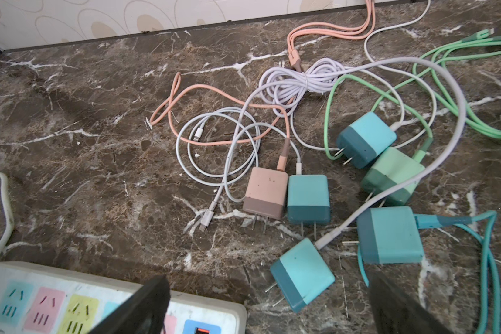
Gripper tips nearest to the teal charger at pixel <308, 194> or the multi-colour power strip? The teal charger.
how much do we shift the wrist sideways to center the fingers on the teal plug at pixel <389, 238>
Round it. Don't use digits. Right by ten centimetres.
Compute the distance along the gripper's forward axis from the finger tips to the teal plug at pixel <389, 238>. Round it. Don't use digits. Six centimetres.
